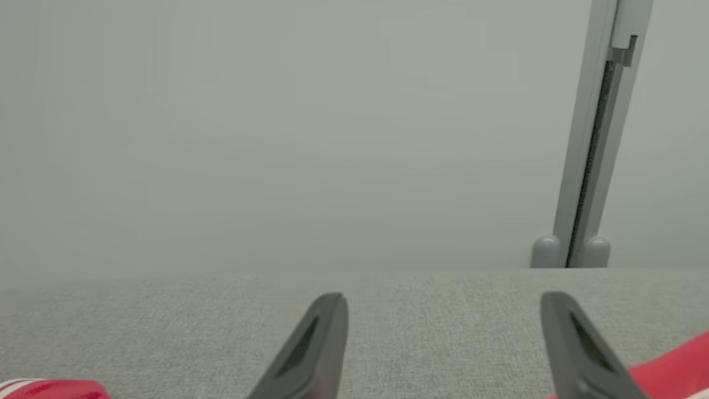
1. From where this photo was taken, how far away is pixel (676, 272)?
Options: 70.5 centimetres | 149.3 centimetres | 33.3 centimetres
33.3 centimetres
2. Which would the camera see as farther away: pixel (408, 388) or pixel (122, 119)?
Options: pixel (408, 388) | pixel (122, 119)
pixel (122, 119)
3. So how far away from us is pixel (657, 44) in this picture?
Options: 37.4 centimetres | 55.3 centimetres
55.3 centimetres
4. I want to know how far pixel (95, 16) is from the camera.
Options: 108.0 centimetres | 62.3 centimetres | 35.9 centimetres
62.3 centimetres
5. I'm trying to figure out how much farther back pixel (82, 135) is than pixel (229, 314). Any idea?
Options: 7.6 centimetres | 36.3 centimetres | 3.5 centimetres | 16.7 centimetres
36.3 centimetres
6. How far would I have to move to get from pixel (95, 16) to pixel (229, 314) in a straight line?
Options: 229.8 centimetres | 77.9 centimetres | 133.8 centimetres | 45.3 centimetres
45.3 centimetres
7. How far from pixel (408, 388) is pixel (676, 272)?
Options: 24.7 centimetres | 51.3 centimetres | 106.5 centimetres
24.7 centimetres
